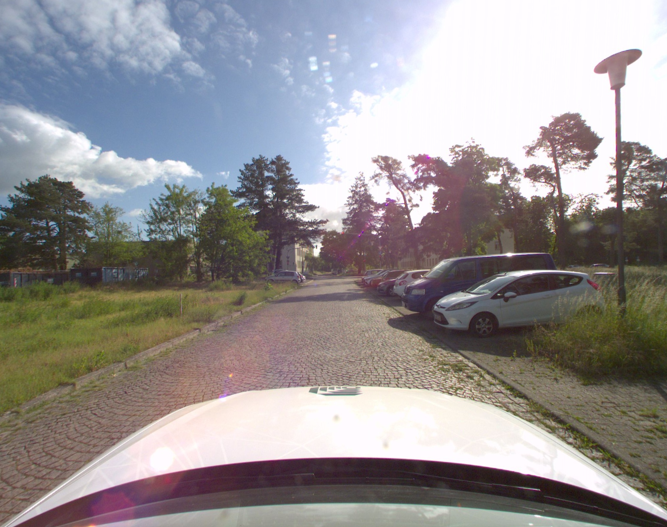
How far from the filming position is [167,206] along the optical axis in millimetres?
30240

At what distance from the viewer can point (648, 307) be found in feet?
18.9

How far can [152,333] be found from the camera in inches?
293

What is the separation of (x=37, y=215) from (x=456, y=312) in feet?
230

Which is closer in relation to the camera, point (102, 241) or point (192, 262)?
point (192, 262)

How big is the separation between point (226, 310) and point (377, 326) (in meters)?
5.91

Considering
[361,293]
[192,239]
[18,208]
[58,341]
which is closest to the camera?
[58,341]

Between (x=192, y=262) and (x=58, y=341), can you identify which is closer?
(x=58, y=341)

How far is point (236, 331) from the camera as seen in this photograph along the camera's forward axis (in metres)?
8.31

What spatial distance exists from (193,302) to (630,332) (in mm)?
12430

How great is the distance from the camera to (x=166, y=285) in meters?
28.4

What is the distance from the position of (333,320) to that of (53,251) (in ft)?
198

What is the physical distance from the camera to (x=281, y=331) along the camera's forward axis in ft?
25.7

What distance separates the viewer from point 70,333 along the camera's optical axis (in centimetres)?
727

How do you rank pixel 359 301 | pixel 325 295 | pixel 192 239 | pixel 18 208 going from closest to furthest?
pixel 359 301 < pixel 325 295 < pixel 192 239 < pixel 18 208

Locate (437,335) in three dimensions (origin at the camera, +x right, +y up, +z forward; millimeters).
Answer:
(2425, -1665, 7366)

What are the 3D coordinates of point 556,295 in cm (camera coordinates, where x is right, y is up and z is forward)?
(516, -74, 733)

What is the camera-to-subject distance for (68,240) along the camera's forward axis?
54917mm

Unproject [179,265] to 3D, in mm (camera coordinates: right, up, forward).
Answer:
(-15638, -204, 31956)

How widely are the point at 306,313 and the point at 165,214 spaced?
26.4 meters

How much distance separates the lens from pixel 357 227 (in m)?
77.6

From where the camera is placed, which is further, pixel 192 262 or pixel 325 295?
pixel 192 262

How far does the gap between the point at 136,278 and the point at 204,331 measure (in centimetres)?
2529
